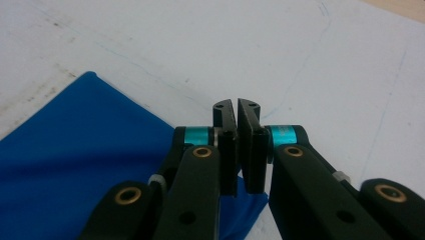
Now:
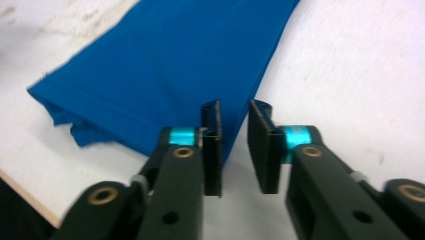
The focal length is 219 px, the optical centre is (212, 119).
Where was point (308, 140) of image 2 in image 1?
on the gripper
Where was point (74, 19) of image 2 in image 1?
out of view
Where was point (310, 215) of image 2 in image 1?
on the gripper
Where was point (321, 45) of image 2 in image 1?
out of view
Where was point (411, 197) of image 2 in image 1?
on the gripper
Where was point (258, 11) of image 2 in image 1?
out of view
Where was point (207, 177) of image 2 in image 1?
on the gripper
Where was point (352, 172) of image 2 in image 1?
on the gripper
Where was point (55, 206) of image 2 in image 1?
out of view
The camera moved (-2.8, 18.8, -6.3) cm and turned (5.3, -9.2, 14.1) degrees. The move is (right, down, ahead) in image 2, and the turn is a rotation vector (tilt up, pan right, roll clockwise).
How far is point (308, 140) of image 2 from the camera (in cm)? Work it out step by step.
Same point in image 1: it moves with the camera, so can't triangulate
Depth by eye ≈ 7.8 cm
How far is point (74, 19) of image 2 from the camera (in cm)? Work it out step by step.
Same point in image 1: out of view, so can't triangulate
Depth by eye ≈ 26.9 cm
